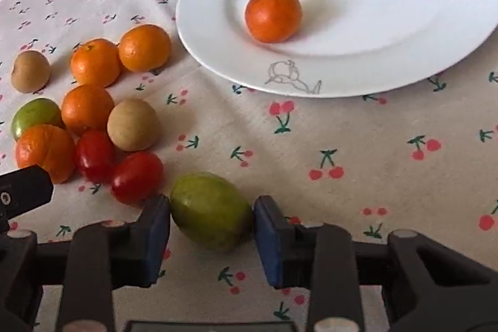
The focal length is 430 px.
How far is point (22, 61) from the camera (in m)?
0.274
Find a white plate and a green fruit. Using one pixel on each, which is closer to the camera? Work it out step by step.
White plate: at (445, 39), depth ≈ 18.2 cm
Green fruit: at (211, 219), depth ≈ 13.4 cm
Comparison: 13.4 < 18.2
Answer: green fruit
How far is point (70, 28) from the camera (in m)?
0.331
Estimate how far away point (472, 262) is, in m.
0.069
